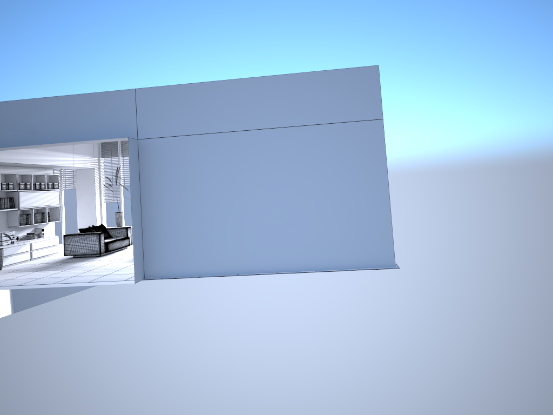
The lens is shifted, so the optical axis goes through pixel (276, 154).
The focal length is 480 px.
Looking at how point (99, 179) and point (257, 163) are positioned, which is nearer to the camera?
point (257, 163)

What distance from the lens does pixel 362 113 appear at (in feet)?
23.8

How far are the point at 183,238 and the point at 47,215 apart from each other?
638 centimetres

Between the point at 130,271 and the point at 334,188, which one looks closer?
the point at 334,188

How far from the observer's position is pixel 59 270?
29.6 feet

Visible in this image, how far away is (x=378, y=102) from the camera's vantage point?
724cm

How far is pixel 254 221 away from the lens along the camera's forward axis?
290 inches

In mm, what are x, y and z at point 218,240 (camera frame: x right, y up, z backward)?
(-906, -1344, -7427)

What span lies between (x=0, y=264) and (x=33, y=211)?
220cm

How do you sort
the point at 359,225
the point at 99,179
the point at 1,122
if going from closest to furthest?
the point at 359,225
the point at 1,122
the point at 99,179

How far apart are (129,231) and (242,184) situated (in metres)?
5.98

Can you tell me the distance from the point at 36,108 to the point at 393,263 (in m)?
6.27

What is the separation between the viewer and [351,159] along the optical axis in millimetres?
7247

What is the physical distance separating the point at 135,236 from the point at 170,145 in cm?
151

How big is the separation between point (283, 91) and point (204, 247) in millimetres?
2746

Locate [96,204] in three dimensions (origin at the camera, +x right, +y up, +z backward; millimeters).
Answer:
(-5286, -1471, -14011)

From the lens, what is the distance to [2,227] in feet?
35.7

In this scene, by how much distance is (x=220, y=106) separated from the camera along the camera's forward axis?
7550 millimetres

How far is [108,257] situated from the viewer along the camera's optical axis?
10548mm

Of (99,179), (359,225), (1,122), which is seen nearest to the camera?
(359,225)

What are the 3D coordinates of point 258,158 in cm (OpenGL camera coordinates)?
(-28, -6, -742)

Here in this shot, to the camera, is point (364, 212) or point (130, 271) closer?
point (364, 212)

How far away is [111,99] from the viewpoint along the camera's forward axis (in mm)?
7786
